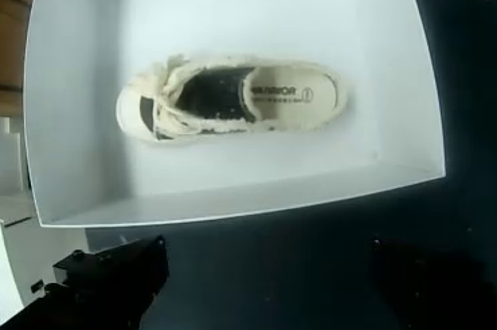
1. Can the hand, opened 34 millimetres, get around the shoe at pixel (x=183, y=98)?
No.
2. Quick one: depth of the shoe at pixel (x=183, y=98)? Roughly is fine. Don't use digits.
Two hundred seventy-seven millimetres.
